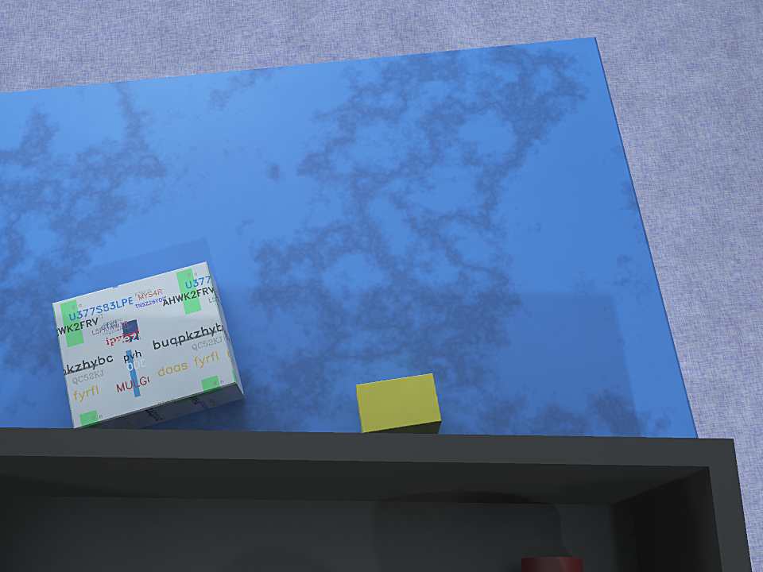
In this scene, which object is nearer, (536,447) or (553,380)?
(536,447)

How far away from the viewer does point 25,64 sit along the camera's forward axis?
4.929 ft

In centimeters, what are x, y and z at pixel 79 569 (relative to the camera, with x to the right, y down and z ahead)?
(-15.9, 14.9, 45.4)

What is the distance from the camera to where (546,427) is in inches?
19.16

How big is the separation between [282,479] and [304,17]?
4.186 feet

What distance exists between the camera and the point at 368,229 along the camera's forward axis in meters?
0.53

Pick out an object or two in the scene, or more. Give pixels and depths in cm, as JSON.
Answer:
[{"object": "box", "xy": [146, 350], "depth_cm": 46.9}]

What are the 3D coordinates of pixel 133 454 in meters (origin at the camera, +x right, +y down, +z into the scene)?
(-0.104, 0.070, 0.360)

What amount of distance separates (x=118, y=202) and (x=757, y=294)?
43.43 inches

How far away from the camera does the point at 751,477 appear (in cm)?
123.9

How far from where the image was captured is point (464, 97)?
56.9 cm

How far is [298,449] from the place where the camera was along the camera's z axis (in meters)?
0.36

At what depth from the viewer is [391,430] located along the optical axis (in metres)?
0.46

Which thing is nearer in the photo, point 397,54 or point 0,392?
point 0,392

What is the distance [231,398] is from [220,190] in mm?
137

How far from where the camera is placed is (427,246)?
0.53m

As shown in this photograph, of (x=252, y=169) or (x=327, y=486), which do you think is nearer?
(x=327, y=486)

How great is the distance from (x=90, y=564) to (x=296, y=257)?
0.677ft
